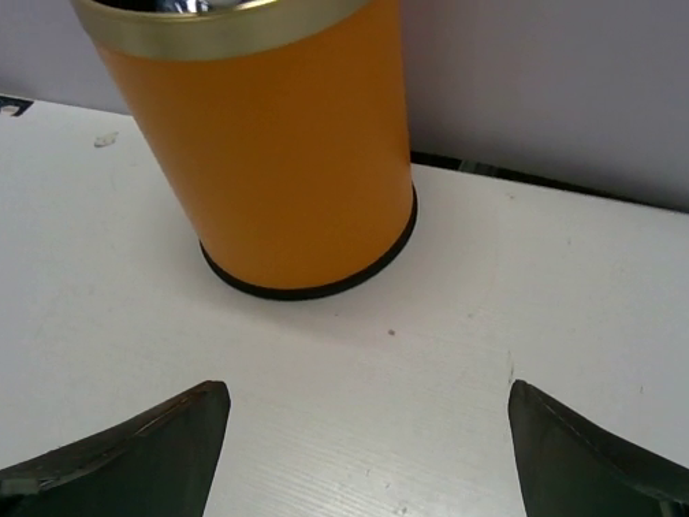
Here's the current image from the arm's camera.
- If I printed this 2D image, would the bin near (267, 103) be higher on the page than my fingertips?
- Yes
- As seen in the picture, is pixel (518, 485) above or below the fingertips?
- Below
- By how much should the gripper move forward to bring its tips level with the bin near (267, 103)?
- About 0.252 m
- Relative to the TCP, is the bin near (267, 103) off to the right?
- No
